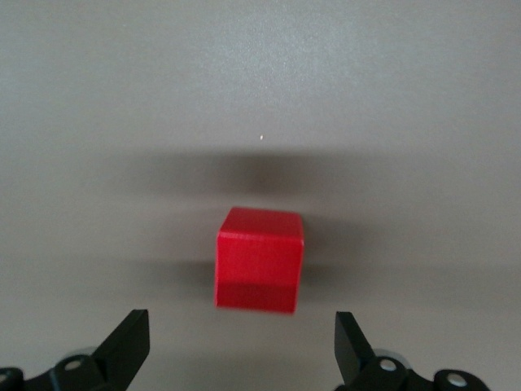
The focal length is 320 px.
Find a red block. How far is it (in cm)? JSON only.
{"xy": [259, 242], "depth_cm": 18.0}
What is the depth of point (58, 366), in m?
0.103
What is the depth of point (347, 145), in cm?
20.6
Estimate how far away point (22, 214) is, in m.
0.227
